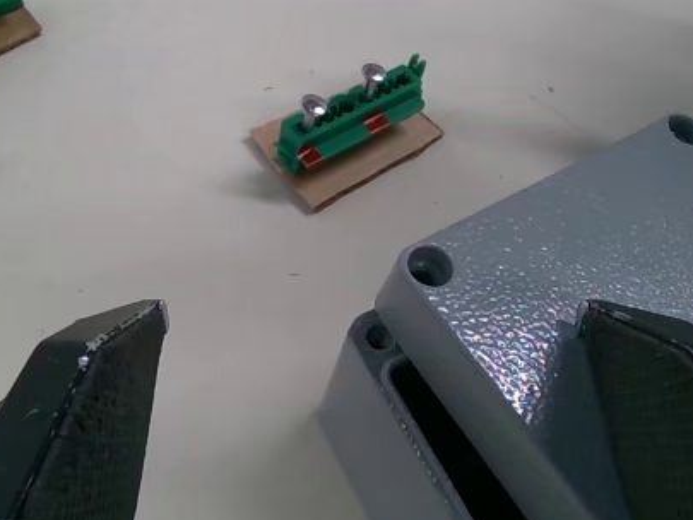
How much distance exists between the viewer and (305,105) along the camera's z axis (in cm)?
16.5

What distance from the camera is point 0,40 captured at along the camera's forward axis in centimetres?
18.5

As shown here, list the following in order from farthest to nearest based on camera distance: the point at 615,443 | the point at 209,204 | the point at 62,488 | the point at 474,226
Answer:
1. the point at 209,204
2. the point at 474,226
3. the point at 615,443
4. the point at 62,488

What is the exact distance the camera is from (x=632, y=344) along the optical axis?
0.291 ft

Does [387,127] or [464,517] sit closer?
[464,517]

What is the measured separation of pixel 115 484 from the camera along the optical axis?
7.6 centimetres

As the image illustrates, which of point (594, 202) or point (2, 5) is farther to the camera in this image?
point (2, 5)

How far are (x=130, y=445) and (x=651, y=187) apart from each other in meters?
0.10

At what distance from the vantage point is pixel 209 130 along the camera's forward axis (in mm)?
185

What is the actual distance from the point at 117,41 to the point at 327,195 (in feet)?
0.26

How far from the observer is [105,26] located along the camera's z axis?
0.20 m

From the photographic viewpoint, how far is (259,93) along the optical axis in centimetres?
19.5

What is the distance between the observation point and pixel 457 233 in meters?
0.11

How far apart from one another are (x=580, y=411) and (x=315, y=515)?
0.06m

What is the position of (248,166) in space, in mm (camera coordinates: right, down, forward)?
(-26, -25, 181)

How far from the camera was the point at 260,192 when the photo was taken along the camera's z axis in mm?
178

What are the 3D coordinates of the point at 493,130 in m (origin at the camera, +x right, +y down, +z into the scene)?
(0.044, -0.039, 0.207)

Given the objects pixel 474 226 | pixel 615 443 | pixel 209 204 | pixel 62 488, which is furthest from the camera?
pixel 209 204

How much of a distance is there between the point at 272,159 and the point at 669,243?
102mm

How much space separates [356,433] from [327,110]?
84 millimetres

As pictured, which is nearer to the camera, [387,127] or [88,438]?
[88,438]

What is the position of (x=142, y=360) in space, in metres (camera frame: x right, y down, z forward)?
(-0.027, 0.013, 0.089)
